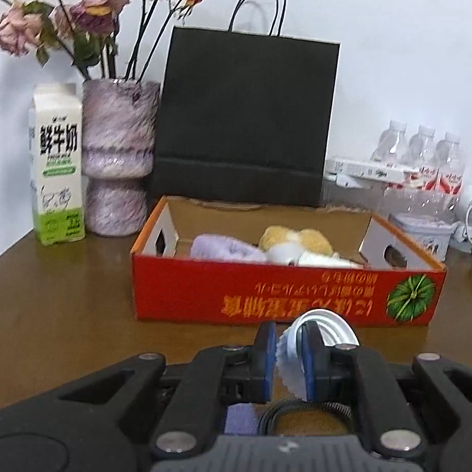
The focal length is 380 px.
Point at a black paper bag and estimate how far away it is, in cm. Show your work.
Location: (241, 126)
Endpoints: (158, 112), (328, 130)
Size in pixels = √((328 - 158)² + (130 - 112)²) = 171 px
Real size ≈ 25.0 cm
Distance = focal length · real size / size in pixels = 380 · 25.0 / 171 = 55.6 cm
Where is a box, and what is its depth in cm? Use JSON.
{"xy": [398, 288], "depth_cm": 38.5}
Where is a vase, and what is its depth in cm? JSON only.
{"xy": [118, 107], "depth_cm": 48.1}
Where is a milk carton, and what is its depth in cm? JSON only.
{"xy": [56, 124], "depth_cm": 44.2}
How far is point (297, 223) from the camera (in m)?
0.578
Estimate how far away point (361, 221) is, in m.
0.599
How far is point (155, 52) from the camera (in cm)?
57.5
